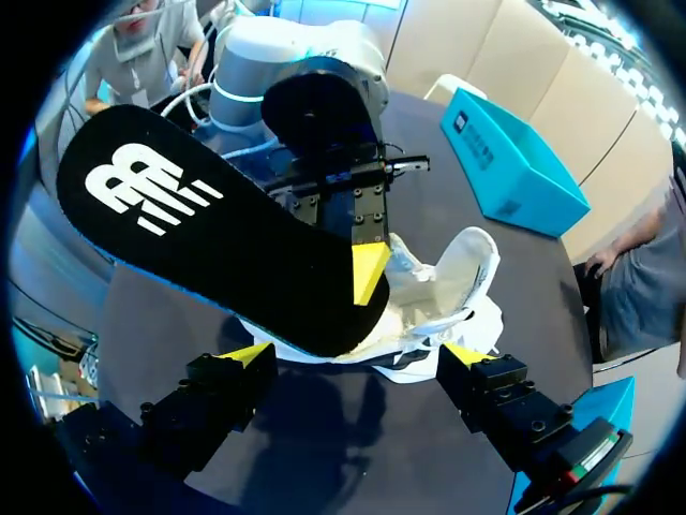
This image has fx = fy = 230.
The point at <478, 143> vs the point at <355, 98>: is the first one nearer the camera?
no
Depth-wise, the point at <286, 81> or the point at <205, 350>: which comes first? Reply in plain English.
Comparing how far the point at <286, 81> and the point at <205, 350> are from the camera, the nearer is the point at <286, 81>.
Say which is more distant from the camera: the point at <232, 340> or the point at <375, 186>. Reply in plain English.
Out of the point at <232, 340> and the point at <375, 186>, the one further from the camera is the point at <232, 340>.
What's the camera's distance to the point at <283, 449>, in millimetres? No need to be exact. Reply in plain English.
The camera is separated from the point at <283, 449> by 168 millimeters.
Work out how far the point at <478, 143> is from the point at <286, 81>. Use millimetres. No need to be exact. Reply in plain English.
The vector from the point at <478, 143> to the point at <286, 81> has a length of 440 millimeters.
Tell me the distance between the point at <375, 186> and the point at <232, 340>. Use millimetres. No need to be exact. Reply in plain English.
The straight-line distance between the point at <375, 186> and the point at <232, 340> is 214 millimeters.
